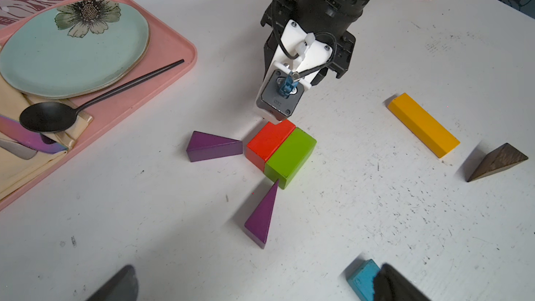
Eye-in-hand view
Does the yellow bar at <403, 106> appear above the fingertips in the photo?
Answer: Yes.
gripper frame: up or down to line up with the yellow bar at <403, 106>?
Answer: Move the gripper down.
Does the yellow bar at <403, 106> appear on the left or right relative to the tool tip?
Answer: Right for the yellow bar at <403, 106>.
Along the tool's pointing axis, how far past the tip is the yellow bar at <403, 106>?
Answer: About 25.4 centimetres along the axis.
